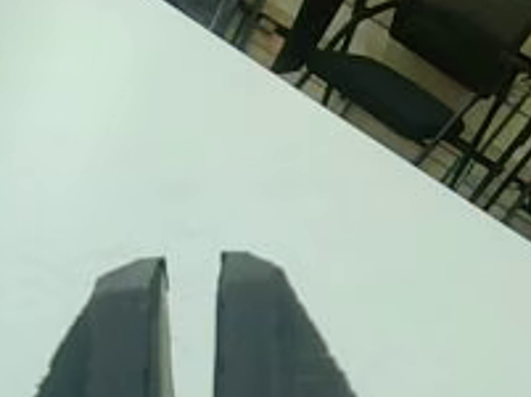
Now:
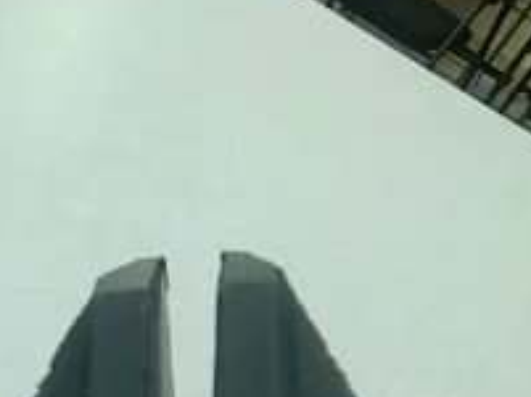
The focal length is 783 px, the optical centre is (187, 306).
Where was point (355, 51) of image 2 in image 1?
[355, 153]
